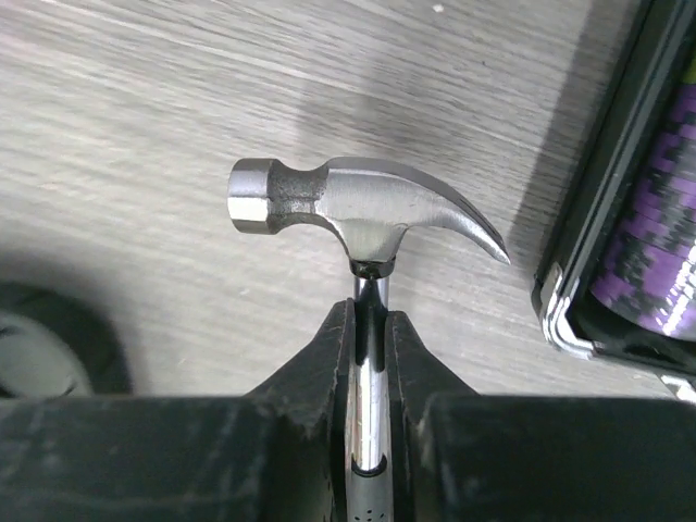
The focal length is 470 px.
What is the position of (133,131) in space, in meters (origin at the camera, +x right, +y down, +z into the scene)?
(-0.079, -0.048, 0.179)

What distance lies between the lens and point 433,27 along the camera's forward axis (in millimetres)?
151

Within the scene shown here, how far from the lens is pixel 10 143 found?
0.188 meters

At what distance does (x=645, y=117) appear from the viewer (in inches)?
4.96

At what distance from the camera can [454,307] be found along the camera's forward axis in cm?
18.9

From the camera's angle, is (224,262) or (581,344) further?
(224,262)

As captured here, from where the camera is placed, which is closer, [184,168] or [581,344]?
[581,344]

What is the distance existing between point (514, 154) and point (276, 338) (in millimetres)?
123

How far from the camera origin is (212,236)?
0.192 meters

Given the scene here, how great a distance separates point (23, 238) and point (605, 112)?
0.752 ft

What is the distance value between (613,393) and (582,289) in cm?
8.1

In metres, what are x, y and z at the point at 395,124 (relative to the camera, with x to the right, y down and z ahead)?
(0.017, -0.048, 0.165)

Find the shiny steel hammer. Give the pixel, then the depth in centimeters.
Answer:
(352,201), 11.8 centimeters

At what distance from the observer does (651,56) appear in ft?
0.407

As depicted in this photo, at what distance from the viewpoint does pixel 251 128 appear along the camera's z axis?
0.173 metres

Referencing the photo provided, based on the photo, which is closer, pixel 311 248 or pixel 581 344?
pixel 581 344

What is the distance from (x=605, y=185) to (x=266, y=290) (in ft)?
0.431

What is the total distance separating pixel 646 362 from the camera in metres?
0.146
